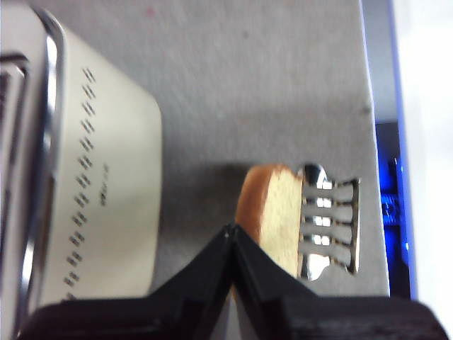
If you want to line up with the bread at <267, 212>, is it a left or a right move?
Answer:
right
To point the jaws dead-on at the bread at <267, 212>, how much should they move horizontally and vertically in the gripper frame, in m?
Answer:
right 0.02, down 0.03
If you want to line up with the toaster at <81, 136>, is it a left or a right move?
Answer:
left
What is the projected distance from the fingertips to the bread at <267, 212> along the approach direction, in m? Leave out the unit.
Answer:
0.08
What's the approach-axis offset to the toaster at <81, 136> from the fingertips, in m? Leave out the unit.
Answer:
0.11
